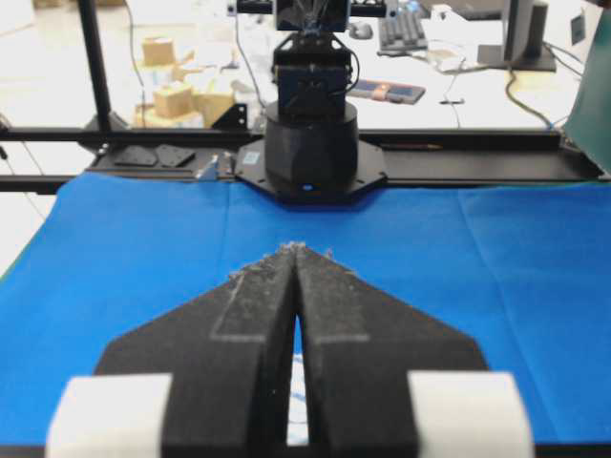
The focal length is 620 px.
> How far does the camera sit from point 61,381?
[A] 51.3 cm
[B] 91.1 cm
A
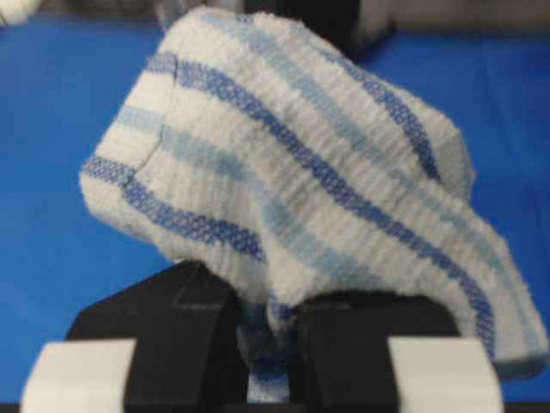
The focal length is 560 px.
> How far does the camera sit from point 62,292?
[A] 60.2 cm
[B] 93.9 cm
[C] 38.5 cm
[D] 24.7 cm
C
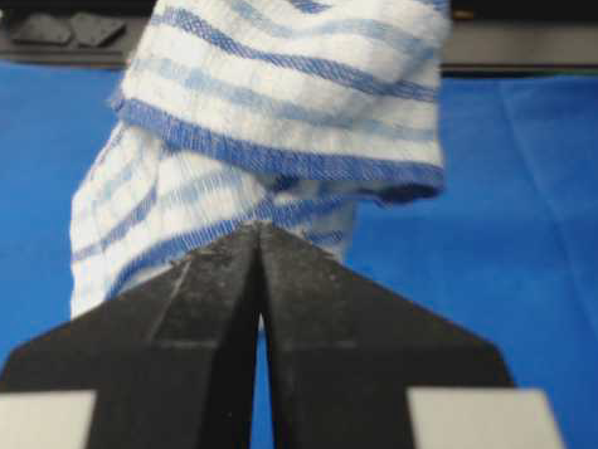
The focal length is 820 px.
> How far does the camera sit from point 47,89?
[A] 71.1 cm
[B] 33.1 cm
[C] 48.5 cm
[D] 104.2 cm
A
